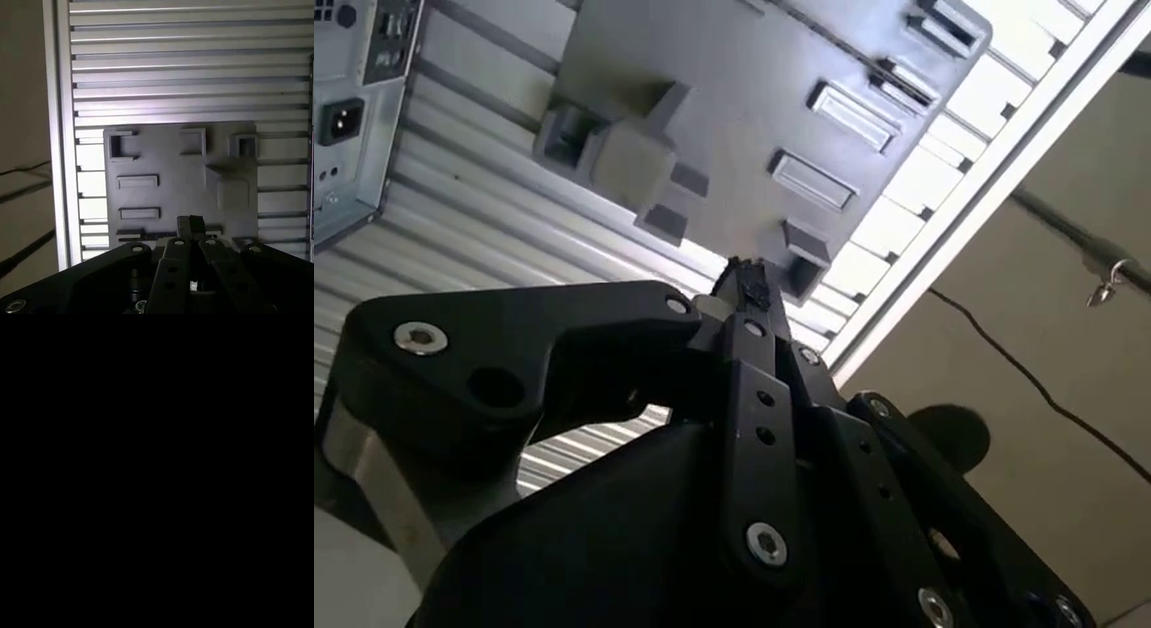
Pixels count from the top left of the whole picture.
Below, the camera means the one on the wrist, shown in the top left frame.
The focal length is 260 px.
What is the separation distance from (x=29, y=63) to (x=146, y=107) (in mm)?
1031

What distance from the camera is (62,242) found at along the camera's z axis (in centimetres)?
38.6

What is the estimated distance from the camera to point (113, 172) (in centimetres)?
36.8

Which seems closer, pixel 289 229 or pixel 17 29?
pixel 289 229

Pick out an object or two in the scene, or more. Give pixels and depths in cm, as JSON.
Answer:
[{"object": "plate", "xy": [175, 176], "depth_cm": 36.6}, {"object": "table edge rail", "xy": [60, 130], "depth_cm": 37.9}]

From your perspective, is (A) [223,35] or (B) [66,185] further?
(B) [66,185]

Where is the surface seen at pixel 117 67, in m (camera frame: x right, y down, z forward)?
(-0.056, -0.126, 0.369)

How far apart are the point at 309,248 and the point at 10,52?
133.2 cm

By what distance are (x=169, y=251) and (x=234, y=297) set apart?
0.130 feet

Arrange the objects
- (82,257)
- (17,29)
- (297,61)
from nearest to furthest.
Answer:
(297,61) < (82,257) < (17,29)

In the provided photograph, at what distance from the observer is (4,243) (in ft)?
3.971

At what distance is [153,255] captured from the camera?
0.390ft

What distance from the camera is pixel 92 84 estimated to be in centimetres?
37.4

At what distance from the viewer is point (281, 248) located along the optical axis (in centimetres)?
37.3

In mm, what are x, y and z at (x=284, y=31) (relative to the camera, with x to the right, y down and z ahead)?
(178, -176, 353)

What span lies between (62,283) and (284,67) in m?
0.381

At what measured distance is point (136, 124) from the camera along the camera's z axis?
14.57 inches

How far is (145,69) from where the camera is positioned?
14.46 inches
